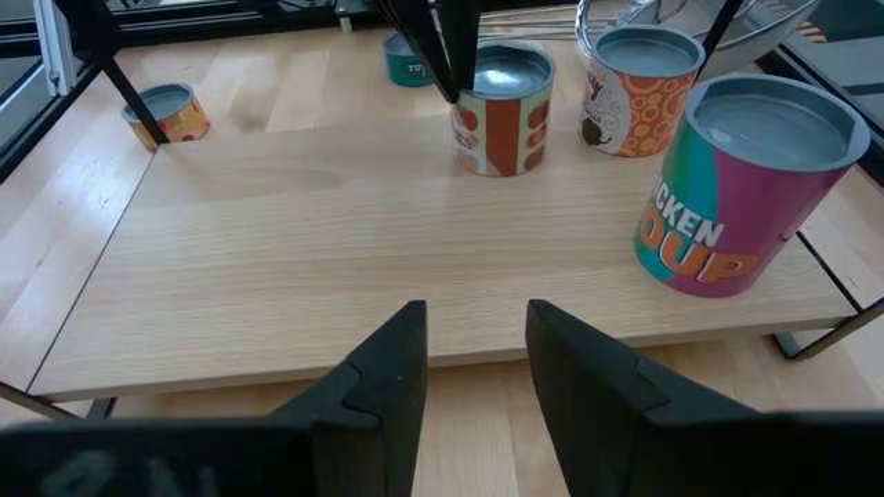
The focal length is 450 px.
**Question:** Test: the green-and-red labelled can near (502, 111) width greater than 1 inch? Return a boolean.
**Answer:** True

